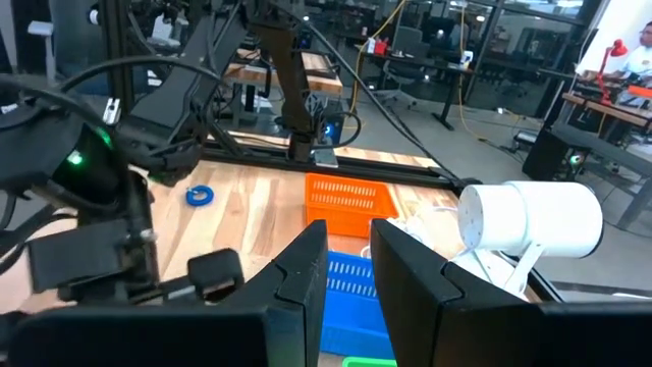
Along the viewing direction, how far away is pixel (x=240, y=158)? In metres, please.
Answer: 0.712 m
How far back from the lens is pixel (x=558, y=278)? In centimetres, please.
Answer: 203.9 cm
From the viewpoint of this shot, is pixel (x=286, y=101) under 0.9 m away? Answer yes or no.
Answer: Yes
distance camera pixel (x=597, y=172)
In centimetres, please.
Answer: 310.6 cm
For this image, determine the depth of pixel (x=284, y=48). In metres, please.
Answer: 0.494 m
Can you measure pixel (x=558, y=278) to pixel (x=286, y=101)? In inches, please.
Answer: 87.0 in
